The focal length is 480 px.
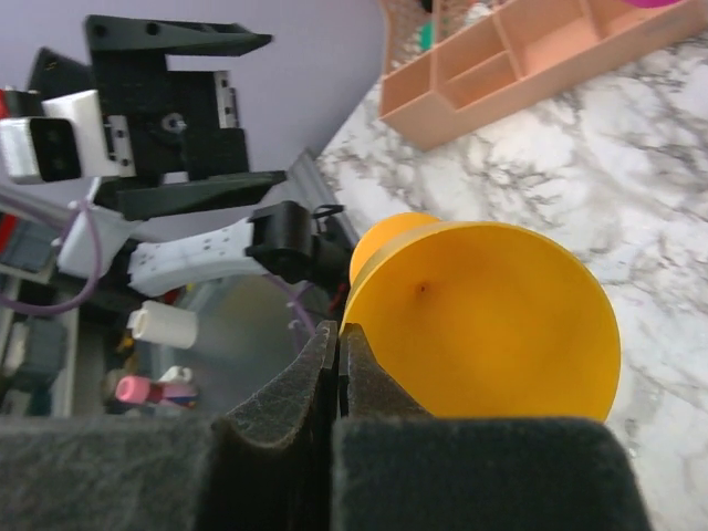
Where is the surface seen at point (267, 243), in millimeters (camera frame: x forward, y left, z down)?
(571, 102, -25)

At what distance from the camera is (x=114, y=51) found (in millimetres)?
318

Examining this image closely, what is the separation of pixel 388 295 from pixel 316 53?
675mm

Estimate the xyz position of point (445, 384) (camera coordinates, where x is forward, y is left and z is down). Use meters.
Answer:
(0.186, -0.036, 0.046)

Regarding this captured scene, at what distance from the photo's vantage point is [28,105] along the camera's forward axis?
30.4 centimetres

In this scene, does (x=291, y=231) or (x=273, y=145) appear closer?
(x=291, y=231)

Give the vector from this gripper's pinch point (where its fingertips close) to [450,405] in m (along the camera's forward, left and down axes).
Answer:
(0.032, -0.040, 0.034)

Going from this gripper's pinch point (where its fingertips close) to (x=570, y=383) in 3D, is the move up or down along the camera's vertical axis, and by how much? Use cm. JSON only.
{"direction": "down", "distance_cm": 2.1}

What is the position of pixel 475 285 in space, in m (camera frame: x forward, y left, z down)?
(0.186, -0.047, 0.008)

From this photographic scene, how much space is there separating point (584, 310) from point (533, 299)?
19 mm

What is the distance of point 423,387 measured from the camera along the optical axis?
18.6 centimetres

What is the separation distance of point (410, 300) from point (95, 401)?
2878 mm

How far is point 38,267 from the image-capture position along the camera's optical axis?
7.615 feet

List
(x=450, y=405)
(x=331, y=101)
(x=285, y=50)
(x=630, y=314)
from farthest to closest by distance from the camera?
(x=331, y=101)
(x=285, y=50)
(x=630, y=314)
(x=450, y=405)

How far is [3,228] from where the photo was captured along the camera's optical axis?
228.6 cm

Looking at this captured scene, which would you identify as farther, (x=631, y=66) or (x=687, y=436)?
(x=631, y=66)

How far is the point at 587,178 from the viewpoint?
45.9 cm

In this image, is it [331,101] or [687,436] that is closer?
[687,436]

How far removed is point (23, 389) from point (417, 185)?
7.546ft

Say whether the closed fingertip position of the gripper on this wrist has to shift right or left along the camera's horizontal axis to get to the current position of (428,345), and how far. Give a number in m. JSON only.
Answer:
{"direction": "right", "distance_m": 0.033}

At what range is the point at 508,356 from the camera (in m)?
0.182

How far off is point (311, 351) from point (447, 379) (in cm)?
9.0

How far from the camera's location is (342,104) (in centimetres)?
83.3

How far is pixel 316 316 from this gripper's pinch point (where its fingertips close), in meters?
0.549

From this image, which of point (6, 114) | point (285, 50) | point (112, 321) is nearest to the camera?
point (6, 114)

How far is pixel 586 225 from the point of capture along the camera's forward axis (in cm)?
44.5

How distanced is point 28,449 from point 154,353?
1.121 meters
